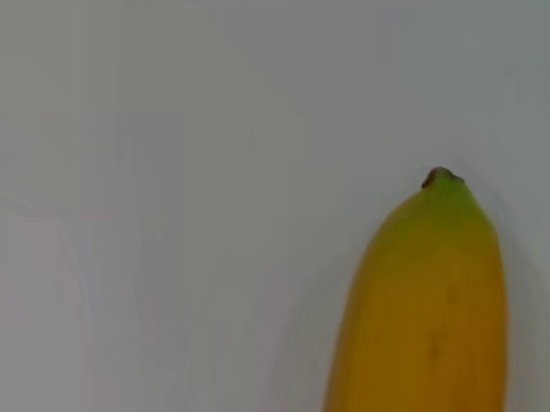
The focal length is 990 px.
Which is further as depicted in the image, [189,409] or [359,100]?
[359,100]

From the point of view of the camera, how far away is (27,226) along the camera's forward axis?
268mm

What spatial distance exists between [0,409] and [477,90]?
0.155 m

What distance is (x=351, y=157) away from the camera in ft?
0.903

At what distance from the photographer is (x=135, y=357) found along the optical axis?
0.799 feet

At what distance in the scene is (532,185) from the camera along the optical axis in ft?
0.874

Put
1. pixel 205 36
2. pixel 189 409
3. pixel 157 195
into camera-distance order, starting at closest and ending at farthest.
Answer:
pixel 189 409, pixel 157 195, pixel 205 36

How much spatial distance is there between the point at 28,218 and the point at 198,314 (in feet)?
0.190

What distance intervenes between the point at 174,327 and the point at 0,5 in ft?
0.449

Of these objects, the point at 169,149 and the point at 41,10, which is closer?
the point at 169,149

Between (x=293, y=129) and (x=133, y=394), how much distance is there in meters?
0.089

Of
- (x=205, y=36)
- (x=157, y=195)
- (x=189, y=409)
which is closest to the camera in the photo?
(x=189, y=409)

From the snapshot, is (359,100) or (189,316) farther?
(359,100)

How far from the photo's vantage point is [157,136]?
28.4 cm

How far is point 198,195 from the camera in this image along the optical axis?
0.271 m

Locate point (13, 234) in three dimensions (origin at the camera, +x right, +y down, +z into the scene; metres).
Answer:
(-0.071, 0.008, 0.267)

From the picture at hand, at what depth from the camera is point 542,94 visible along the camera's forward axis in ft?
0.932

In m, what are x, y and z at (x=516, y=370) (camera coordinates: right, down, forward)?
(0.055, 0.038, 0.236)

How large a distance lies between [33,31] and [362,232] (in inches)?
5.06

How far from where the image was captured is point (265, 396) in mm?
236

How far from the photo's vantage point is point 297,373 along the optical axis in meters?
0.239

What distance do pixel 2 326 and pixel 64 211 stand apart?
0.037 meters

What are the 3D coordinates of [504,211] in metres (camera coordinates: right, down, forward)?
(0.058, 0.001, 0.262)
